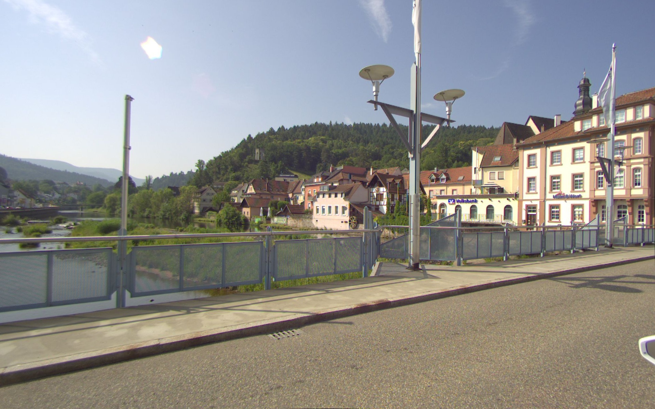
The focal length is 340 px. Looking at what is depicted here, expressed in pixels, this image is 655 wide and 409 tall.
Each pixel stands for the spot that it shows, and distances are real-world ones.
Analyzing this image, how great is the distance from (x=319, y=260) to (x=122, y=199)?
355cm

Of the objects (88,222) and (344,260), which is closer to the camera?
(344,260)

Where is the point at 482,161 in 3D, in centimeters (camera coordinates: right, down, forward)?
(2807, -807, 6171)

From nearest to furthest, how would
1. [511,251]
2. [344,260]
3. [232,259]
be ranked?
[232,259]
[344,260]
[511,251]

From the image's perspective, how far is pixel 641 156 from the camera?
33472 millimetres

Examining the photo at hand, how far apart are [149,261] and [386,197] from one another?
6065 centimetres

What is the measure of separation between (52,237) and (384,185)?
68588mm

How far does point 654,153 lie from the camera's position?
33.4 m

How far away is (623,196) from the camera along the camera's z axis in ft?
114

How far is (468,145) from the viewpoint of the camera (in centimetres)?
6780

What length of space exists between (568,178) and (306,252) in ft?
146

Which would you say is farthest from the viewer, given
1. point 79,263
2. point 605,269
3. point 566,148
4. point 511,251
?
point 566,148

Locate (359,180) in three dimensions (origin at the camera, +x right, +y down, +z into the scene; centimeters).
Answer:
(647, -548, 7334)

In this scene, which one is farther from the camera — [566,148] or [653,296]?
[566,148]

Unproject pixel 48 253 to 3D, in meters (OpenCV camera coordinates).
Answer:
(-3.70, 0.59, 4.42)

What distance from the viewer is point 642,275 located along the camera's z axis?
792 cm

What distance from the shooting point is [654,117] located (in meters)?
33.1

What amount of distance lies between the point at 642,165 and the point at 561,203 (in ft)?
28.1

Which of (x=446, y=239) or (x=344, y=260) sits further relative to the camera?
(x=446, y=239)

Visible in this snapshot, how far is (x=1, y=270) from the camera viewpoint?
4.21 meters

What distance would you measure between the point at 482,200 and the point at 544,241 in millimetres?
40293

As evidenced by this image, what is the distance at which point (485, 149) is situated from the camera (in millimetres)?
64382

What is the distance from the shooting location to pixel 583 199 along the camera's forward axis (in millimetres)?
38554
